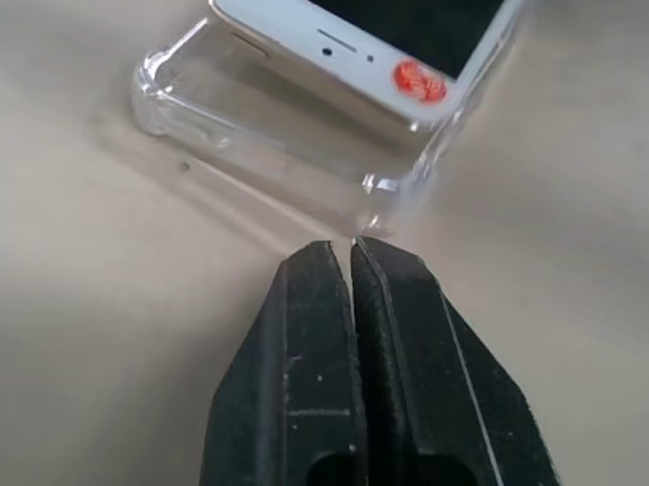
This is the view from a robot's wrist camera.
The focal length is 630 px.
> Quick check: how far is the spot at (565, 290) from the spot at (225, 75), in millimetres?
78
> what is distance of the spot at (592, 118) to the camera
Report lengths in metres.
0.146
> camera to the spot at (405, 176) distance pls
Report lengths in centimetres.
12.2
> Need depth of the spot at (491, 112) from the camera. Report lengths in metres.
0.141
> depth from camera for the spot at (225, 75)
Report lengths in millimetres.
128
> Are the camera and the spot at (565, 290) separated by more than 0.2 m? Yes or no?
no
